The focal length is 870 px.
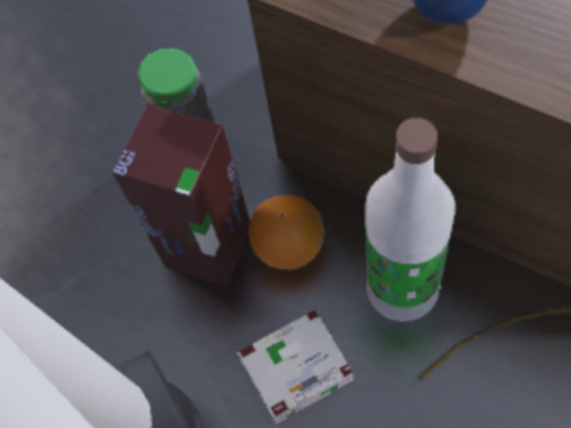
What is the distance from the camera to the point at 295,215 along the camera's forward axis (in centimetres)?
87.0

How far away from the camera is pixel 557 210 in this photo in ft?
2.529

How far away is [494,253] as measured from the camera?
0.907 meters

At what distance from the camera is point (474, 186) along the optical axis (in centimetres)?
81.1

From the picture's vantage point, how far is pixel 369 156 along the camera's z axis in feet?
2.833

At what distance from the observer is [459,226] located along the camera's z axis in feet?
2.934

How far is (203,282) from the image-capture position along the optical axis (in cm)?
92.3

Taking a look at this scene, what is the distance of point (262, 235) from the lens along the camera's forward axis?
87.1cm
